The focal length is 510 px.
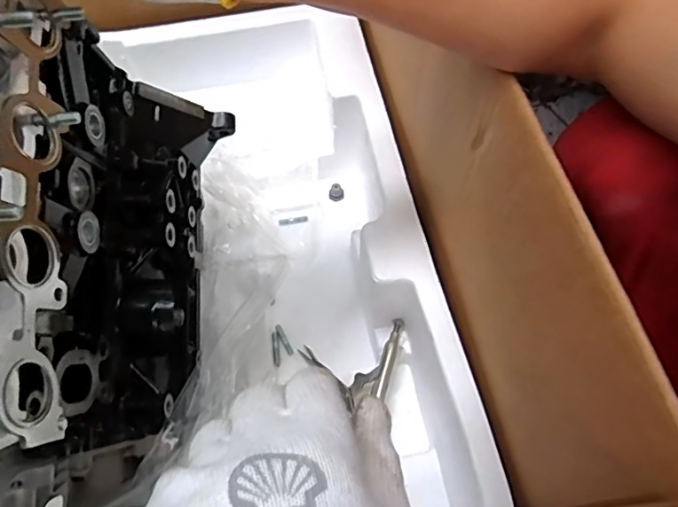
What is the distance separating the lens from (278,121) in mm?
772

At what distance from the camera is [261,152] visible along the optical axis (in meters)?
0.767

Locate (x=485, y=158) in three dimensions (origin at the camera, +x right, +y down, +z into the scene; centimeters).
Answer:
(11.2, -7.3, 38.9)

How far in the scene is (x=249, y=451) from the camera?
190mm

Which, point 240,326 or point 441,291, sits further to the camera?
point 240,326

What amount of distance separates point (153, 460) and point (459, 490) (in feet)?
1.003

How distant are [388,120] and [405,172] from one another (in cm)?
8.8

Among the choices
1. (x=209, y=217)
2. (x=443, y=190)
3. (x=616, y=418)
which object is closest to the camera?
(x=616, y=418)

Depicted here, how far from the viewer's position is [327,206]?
0.779m

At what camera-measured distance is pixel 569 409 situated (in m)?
0.311

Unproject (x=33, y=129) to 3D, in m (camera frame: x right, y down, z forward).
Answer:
(-0.197, -0.080, 0.328)

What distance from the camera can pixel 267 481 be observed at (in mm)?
178

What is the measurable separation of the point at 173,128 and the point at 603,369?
46.6 centimetres

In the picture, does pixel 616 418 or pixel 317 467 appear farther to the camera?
pixel 616 418

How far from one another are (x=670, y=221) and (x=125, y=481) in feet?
1.471

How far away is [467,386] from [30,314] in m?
0.358

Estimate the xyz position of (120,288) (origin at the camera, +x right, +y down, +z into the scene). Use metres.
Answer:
(-0.194, 0.031, 0.452)

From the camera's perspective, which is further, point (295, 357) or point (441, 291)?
point (295, 357)

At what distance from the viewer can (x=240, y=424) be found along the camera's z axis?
0.694 feet

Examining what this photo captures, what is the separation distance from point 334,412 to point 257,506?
0.051m

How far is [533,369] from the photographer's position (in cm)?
35.2

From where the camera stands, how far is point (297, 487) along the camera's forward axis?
17.7 centimetres

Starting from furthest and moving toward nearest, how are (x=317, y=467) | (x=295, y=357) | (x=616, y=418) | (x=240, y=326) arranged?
1. (x=295, y=357)
2. (x=240, y=326)
3. (x=616, y=418)
4. (x=317, y=467)
